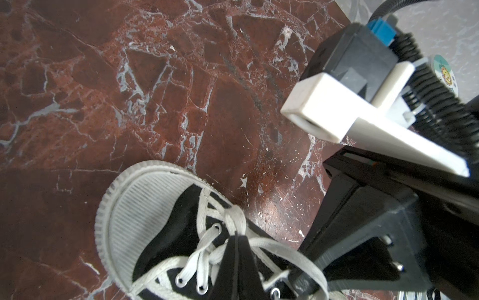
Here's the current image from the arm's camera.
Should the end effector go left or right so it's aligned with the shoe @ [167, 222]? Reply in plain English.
left
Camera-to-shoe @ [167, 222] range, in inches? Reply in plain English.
That's 5.1 inches.
